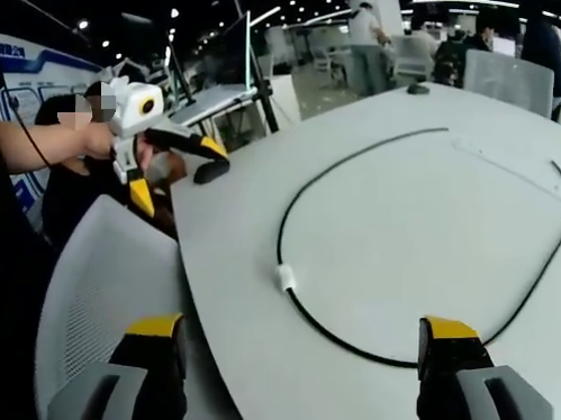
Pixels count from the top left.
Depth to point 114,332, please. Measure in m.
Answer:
About 0.189m.
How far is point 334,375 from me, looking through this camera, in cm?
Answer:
Around 17.7cm.
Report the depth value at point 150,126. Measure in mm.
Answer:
The depth is 296mm.
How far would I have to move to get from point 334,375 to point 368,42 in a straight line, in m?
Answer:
It's about 3.554m.
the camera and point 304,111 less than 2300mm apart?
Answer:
No
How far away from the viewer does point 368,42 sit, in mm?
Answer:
Point 368,42 sits about 2493mm away.
